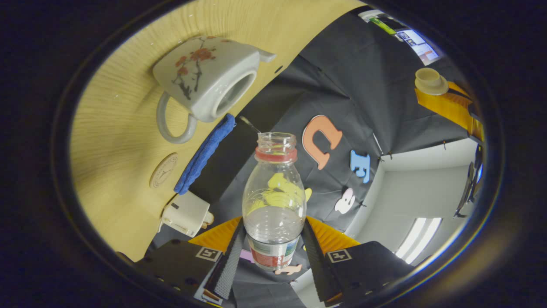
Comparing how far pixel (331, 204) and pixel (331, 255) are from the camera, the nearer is pixel (331, 255).
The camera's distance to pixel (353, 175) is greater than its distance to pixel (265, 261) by 96 centimetres.
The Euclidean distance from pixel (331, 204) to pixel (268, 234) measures 103 centimetres.
